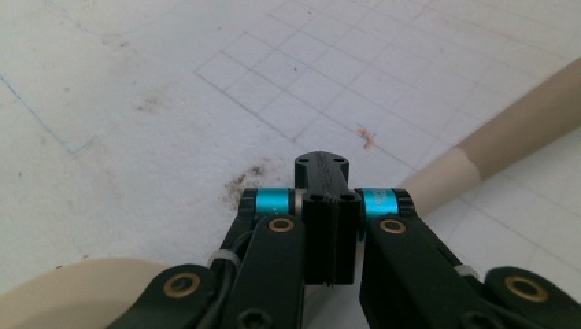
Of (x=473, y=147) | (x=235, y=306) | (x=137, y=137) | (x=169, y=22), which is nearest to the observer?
(x=235, y=306)

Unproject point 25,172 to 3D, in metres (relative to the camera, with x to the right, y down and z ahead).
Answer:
(-0.122, 0.004, 0.136)

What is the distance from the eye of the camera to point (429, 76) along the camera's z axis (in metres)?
0.146

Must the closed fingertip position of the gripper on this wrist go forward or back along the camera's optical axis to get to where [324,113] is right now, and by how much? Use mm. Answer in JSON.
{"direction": "forward", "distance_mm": 26}

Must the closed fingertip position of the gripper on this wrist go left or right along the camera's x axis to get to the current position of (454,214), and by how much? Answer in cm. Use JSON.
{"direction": "right", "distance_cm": 5.0}

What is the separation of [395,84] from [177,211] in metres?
0.116

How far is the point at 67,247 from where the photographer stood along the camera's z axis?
116mm

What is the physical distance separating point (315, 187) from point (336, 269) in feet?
0.072

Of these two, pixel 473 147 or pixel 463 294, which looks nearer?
pixel 463 294

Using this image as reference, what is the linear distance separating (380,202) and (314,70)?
95 millimetres

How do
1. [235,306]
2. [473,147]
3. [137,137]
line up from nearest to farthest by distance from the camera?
1. [235,306]
2. [473,147]
3. [137,137]

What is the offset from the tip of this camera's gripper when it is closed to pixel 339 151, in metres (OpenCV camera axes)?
(0.011, -0.013, 0.015)

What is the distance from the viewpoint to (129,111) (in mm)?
149

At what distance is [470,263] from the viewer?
0.335ft

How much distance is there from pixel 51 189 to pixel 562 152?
0.217 meters

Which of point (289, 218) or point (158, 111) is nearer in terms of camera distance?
point (289, 218)

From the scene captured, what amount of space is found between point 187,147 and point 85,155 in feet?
0.160

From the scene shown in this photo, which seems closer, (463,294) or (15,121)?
(463,294)

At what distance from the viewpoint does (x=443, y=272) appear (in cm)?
5.4

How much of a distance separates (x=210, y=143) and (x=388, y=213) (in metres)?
0.088

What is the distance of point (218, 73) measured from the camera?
0.158m

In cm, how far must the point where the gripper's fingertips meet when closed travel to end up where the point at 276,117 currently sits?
4.3

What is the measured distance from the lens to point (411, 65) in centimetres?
15.0

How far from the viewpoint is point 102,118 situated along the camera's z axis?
149mm

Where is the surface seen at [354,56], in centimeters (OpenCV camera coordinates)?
(3.3, -5.7, 15.6)

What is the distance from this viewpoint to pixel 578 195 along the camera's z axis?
4.37 inches

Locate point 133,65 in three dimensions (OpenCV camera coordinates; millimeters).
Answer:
(-89, -56, 167)
